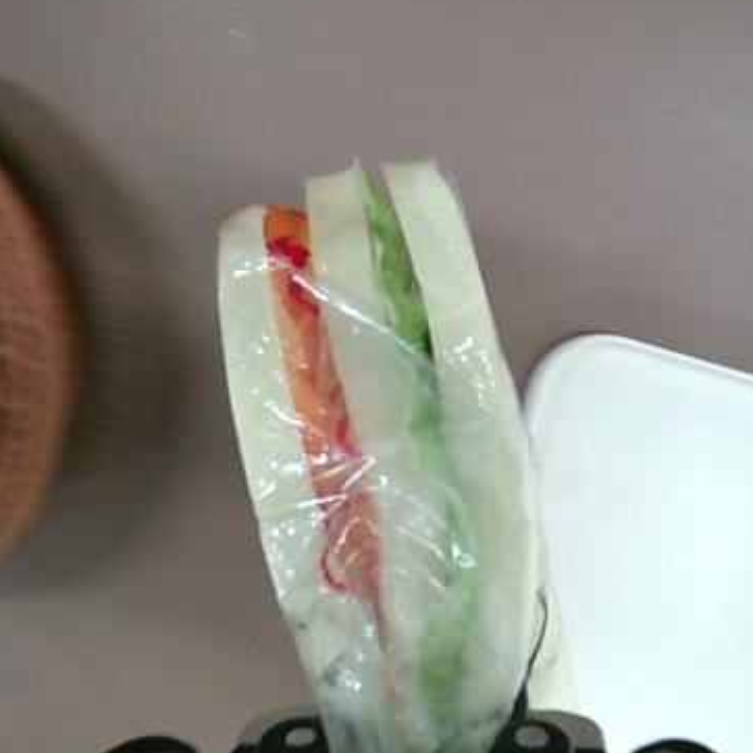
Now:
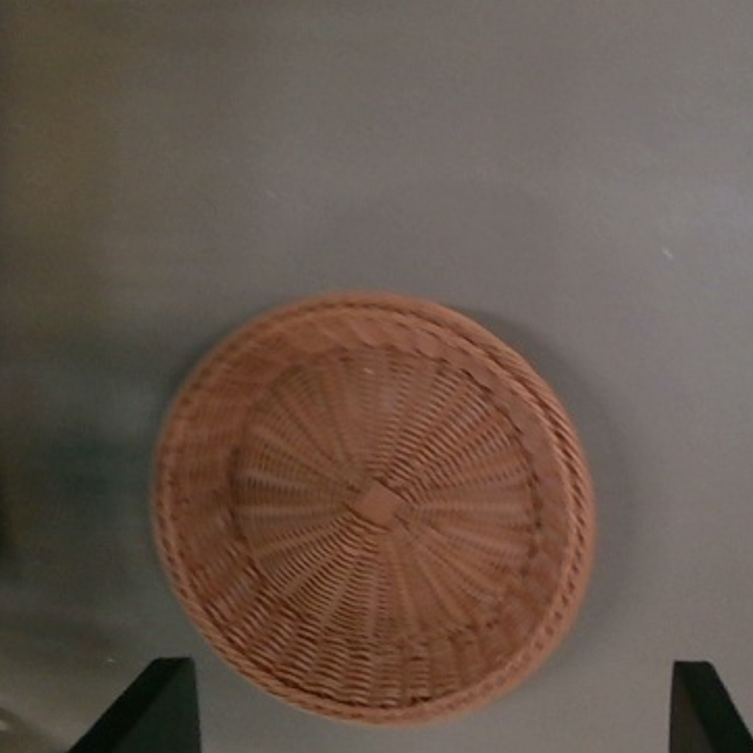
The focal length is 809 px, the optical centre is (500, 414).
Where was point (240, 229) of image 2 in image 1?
out of view
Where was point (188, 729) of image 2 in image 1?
on the gripper
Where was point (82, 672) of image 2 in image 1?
out of view
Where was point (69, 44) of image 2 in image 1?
out of view
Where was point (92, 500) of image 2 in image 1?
out of view
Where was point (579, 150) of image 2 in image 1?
out of view
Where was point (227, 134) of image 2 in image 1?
out of view
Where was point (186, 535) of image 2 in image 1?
out of view
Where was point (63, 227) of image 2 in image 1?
out of view
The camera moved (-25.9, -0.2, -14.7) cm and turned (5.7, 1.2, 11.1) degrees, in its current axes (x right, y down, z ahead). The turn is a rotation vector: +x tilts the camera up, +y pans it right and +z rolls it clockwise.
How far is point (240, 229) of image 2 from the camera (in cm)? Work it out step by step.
Match in image 1: out of view, so can't triangulate
Depth by eye ≈ 54.6 cm
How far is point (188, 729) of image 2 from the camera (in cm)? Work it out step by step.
Match in image 1: it moves with the camera, so can't triangulate
Depth by eye ≈ 14.7 cm
